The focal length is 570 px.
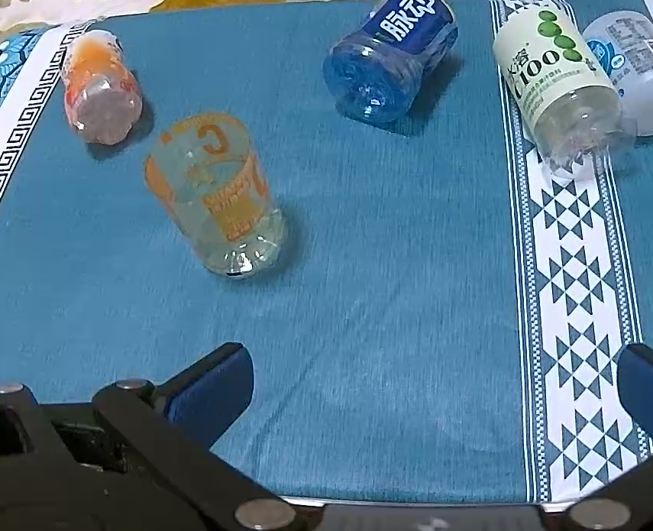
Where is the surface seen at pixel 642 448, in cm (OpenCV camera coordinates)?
(15.6, 9.7, 24.8)

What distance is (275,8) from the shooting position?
0.468m

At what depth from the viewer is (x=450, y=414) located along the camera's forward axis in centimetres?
28.2

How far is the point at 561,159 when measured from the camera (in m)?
0.336

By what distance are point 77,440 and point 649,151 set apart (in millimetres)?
372

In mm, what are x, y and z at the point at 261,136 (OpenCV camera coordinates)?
(-47, -89, 392)

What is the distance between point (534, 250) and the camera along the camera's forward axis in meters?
0.317

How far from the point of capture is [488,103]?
37.5cm

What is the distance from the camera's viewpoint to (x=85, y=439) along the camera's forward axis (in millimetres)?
87

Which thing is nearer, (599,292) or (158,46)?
(599,292)

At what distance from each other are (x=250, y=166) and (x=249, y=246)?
0.053m

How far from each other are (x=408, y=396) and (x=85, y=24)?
1.584 ft

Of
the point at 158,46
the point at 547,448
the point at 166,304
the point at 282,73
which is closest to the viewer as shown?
the point at 547,448

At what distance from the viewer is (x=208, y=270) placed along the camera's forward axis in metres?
0.348

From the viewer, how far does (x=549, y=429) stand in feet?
0.878

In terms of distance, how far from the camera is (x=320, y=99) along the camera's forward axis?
401mm

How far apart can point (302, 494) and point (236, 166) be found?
0.561 ft

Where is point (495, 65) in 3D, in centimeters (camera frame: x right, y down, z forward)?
(12.3, -14.9, 39.2)

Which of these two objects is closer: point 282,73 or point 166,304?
point 166,304

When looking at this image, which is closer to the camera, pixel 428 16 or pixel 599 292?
pixel 599 292

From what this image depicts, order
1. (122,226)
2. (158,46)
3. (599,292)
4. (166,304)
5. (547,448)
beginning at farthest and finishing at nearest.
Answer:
(158,46), (122,226), (166,304), (599,292), (547,448)

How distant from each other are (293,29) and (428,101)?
0.475ft

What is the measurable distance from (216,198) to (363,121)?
0.144 m
